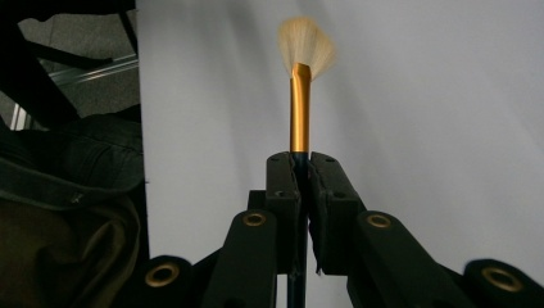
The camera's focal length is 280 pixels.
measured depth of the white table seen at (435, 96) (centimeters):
21.1
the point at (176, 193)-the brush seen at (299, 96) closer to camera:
brush seen at (299, 96)
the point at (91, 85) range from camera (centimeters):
117.6
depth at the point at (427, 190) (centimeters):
18.1
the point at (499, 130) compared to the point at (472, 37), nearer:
point at (499, 130)
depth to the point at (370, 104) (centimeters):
21.5
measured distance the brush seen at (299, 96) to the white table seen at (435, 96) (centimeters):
16.9
